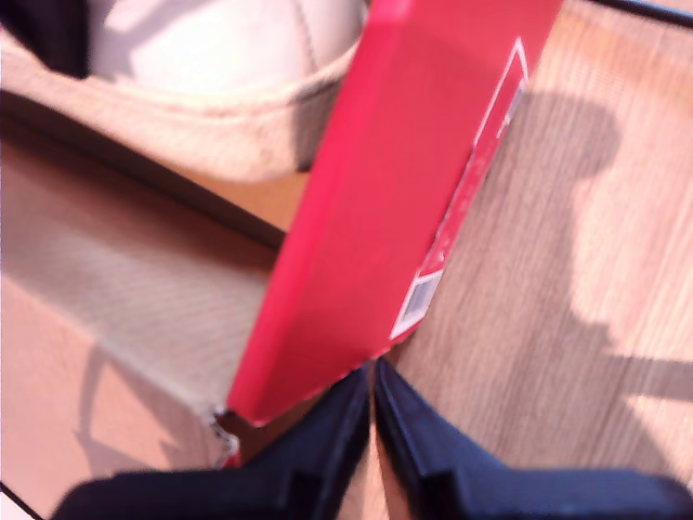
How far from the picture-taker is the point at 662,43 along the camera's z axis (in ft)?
0.512

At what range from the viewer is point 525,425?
0.175 m

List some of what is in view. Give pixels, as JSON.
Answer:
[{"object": "white shoe", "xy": [218, 44]}]

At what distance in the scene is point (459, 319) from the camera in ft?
0.600

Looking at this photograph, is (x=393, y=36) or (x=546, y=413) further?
(x=546, y=413)

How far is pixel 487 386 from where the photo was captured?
0.180 metres

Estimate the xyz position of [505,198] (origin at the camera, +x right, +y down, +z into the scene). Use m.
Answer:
(0.052, -0.026, 0.175)

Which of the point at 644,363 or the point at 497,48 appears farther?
the point at 644,363

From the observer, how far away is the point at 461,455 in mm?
82

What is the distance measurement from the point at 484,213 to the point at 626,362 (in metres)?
0.068

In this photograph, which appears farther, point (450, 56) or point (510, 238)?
point (510, 238)

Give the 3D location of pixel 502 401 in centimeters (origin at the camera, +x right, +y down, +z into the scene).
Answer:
(5.2, 4.8, 17.8)

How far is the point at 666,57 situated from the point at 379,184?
0.415 feet

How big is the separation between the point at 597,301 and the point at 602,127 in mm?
58

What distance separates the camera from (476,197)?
0.587 ft

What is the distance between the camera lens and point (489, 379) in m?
0.179

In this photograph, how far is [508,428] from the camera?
0.177 metres

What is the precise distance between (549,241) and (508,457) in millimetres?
79
